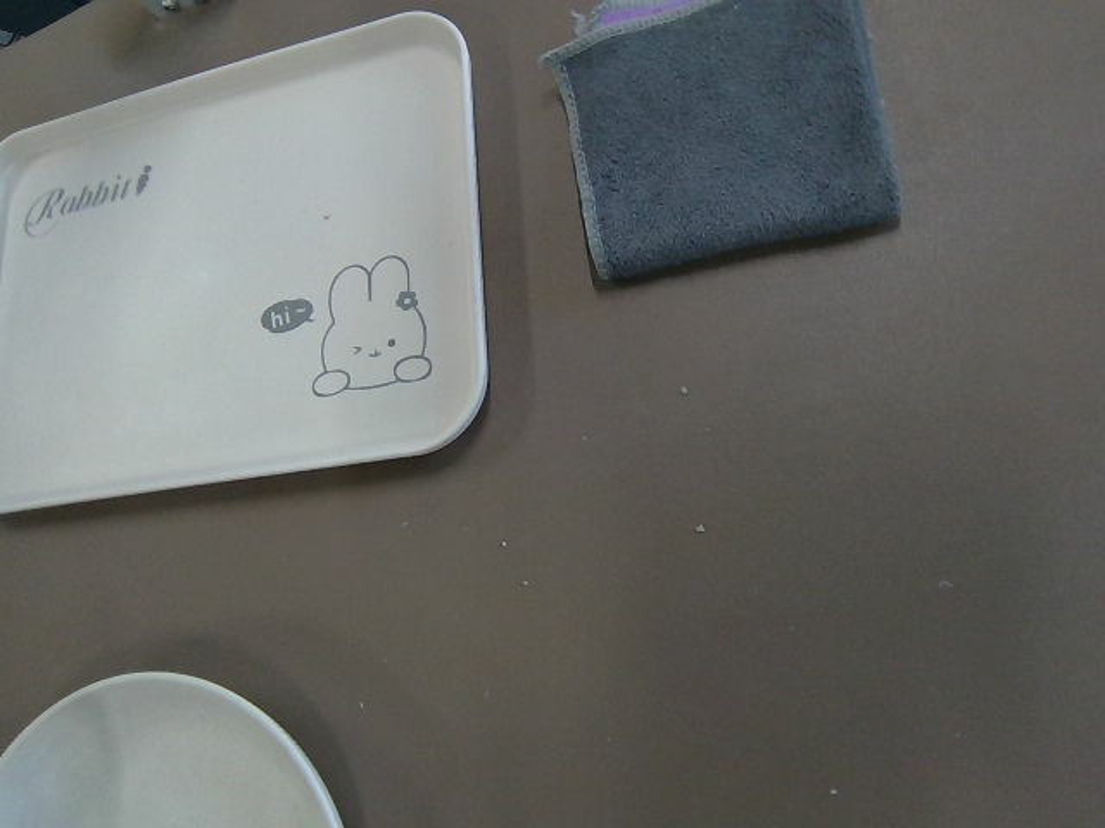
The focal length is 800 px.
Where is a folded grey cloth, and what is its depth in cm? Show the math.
Pixel: (736, 130)
Endpoints: (572, 149), (876, 86)
Size in the image = sqrt((876 - 572)^2 + (149 - 86)^2) = 310 px
Real size ≈ 12.5 cm
Distance = focal length * real size / size in the image = 800 * 12.5 / 310 = 32.3 cm
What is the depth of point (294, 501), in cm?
36.1
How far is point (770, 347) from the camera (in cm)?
31.4
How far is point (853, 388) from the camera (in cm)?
30.1
